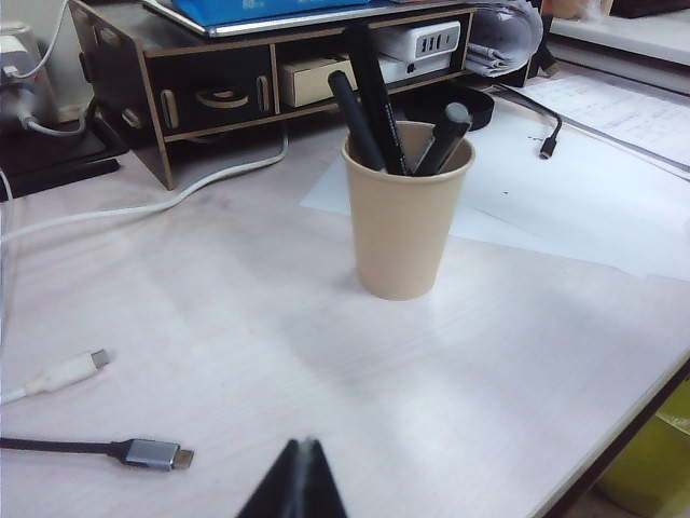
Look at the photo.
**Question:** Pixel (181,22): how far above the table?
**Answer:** 11.4 cm

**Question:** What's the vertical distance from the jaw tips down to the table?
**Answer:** 12.1 cm

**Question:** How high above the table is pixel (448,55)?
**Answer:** 5.8 cm

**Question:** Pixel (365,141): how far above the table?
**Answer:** 9.6 cm

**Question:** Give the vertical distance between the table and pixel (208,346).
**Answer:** 0.0 cm

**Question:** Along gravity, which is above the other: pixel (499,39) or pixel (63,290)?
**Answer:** Pixel (499,39)

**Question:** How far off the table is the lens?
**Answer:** 20.9 cm

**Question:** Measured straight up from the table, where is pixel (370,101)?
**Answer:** 11.5 cm

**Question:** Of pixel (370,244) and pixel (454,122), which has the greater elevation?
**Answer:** Pixel (454,122)

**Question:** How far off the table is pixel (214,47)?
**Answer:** 10.6 cm

